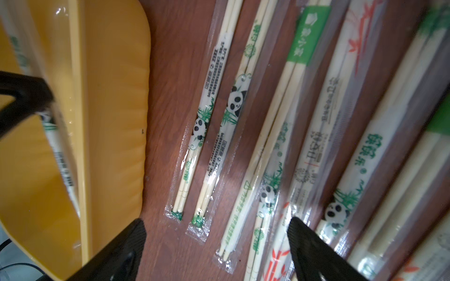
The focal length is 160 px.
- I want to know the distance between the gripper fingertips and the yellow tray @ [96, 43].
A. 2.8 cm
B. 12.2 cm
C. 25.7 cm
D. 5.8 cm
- B
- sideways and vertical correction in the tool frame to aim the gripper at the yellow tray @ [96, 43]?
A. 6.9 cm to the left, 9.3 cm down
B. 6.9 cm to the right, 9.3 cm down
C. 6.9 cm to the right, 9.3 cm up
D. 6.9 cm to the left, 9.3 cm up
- D
